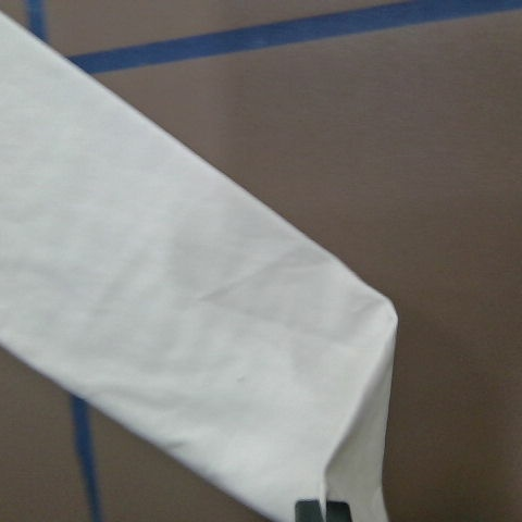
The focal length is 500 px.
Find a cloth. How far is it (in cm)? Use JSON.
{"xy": [94, 245], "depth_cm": 24.5}
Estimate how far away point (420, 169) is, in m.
0.22
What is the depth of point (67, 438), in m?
0.26
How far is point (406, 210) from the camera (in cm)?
22.1
